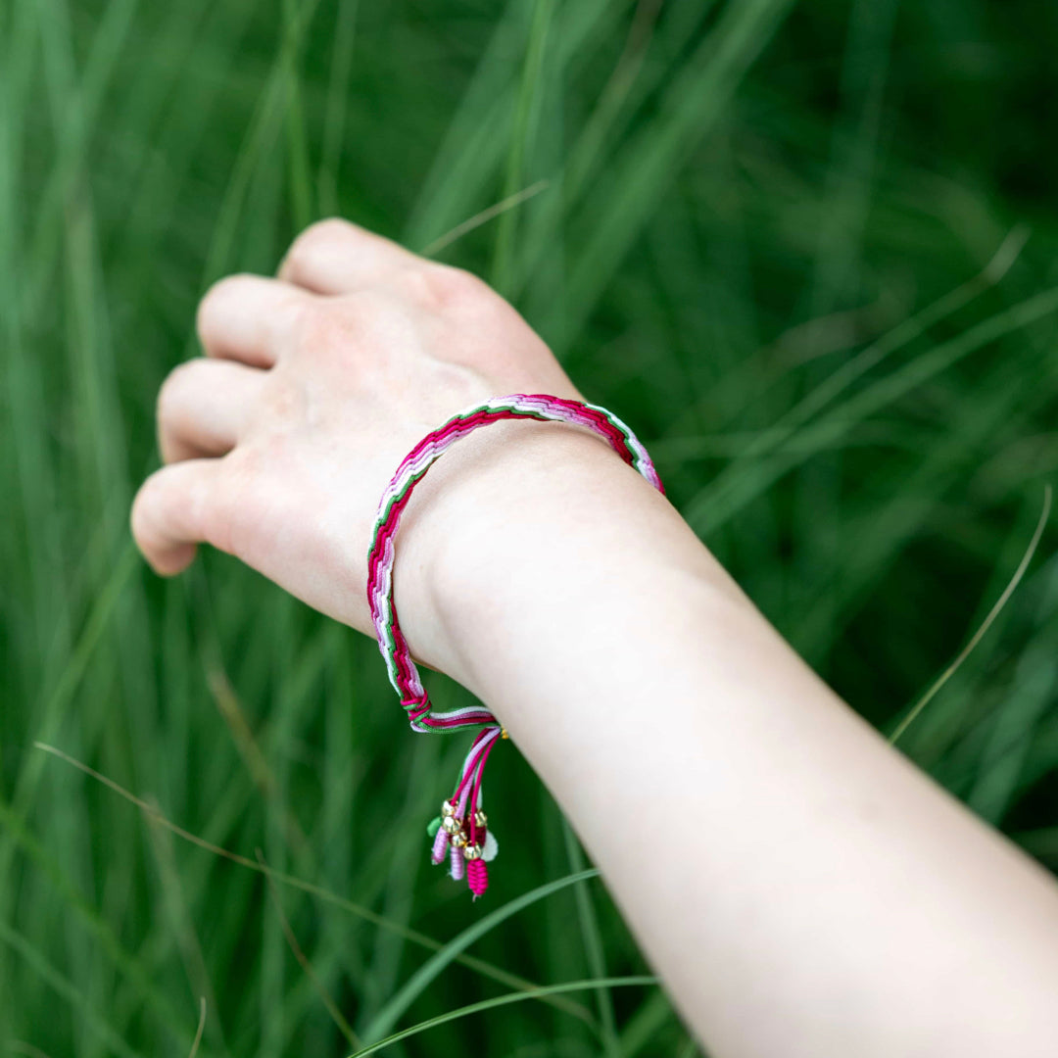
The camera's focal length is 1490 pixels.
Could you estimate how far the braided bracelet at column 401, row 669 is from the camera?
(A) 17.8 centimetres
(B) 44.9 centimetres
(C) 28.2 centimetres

(C)

